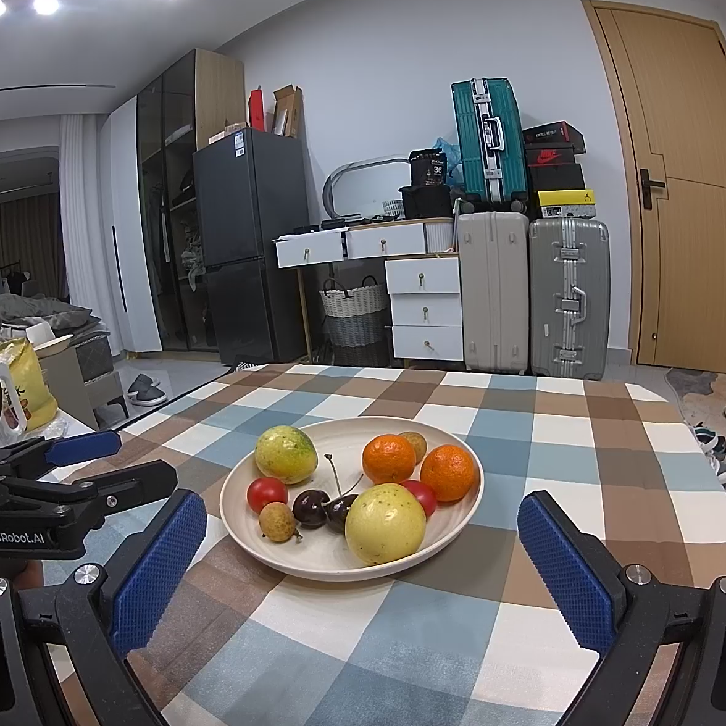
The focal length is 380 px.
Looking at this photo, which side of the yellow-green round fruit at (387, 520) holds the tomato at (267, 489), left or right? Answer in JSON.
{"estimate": "left"}

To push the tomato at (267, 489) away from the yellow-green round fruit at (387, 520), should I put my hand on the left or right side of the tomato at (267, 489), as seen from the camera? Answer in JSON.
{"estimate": "right"}

